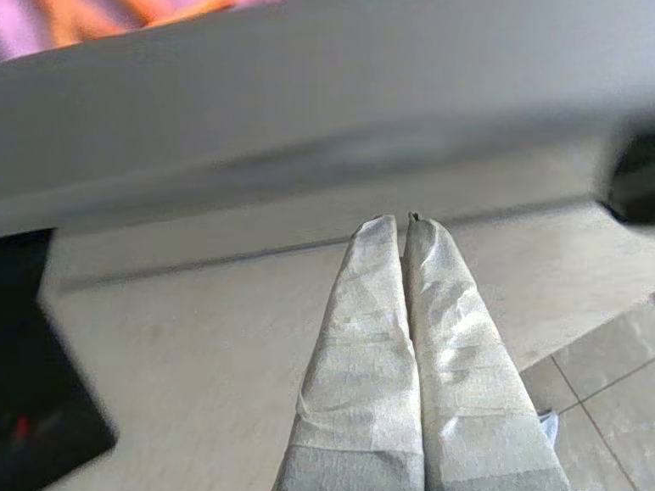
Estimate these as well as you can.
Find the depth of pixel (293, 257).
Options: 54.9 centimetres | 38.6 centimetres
38.6 centimetres
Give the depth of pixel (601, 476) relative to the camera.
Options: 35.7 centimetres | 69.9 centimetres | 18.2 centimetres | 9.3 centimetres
35.7 centimetres
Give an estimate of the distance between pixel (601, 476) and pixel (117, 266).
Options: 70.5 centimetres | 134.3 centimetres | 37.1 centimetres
37.1 centimetres
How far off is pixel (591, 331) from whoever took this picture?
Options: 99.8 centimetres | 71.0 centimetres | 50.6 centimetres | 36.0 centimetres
36.0 centimetres
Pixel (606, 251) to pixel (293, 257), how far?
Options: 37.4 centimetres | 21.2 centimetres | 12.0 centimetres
21.2 centimetres
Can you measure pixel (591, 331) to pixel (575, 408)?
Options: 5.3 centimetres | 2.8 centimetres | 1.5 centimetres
5.3 centimetres
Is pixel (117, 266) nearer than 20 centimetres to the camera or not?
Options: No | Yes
No
